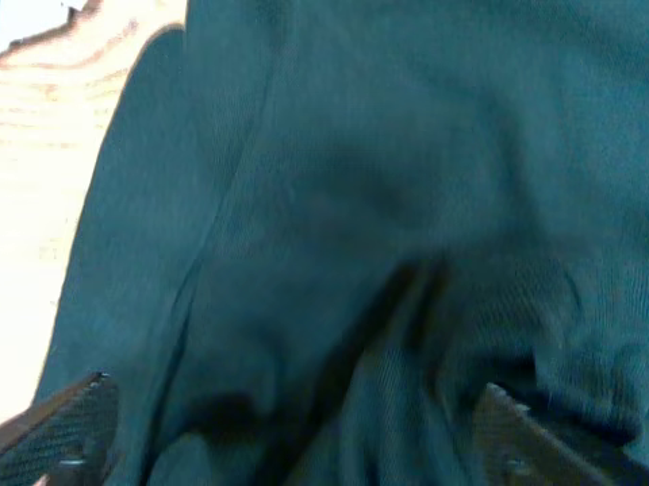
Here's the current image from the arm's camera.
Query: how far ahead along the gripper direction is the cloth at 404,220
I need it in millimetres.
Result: Roughly 92 millimetres ahead of the tips.
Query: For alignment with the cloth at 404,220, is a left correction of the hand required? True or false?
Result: False
